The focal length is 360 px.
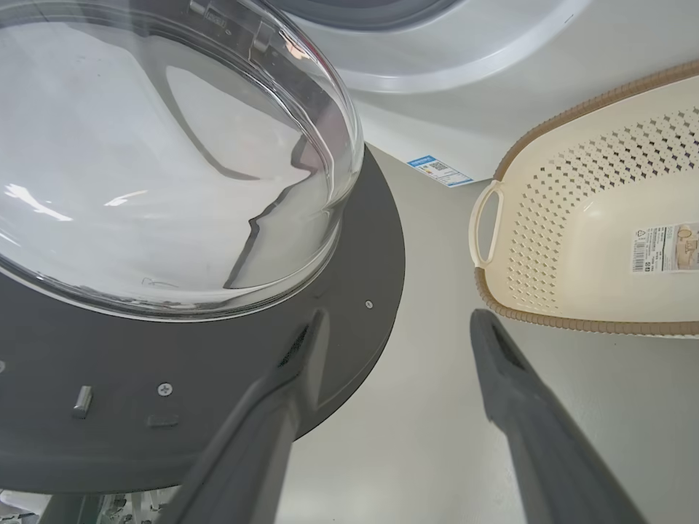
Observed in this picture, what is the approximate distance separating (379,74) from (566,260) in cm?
36.1

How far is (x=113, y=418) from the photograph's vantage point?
194 mm

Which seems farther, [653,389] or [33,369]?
[653,389]

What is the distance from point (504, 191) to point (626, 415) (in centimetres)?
30.8

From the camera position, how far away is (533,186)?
463 mm

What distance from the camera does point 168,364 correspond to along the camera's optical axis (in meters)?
0.221

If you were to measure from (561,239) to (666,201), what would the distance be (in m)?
0.130

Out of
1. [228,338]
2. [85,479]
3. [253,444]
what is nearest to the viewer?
[253,444]

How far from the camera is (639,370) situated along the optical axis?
1.193 feet

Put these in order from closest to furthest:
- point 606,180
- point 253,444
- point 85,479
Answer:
point 253,444 → point 85,479 → point 606,180

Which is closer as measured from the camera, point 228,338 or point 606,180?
point 228,338

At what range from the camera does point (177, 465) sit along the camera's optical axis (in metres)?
0.195

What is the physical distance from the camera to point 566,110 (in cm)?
40.0

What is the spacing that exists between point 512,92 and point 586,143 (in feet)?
0.354

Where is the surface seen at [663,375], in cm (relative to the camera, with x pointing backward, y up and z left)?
(-34.2, -12.5, -34.7)

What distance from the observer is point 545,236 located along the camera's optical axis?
1.568 feet

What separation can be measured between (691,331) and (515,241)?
0.790 ft

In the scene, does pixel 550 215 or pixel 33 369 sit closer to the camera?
pixel 33 369

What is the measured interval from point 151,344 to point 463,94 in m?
0.420

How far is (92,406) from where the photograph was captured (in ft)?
0.634

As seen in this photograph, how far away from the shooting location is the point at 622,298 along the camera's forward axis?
39.9 centimetres

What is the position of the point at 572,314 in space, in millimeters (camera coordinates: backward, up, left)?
(-442, -69, -298)

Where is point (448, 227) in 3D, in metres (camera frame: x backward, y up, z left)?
(-0.747, 0.073, -0.209)
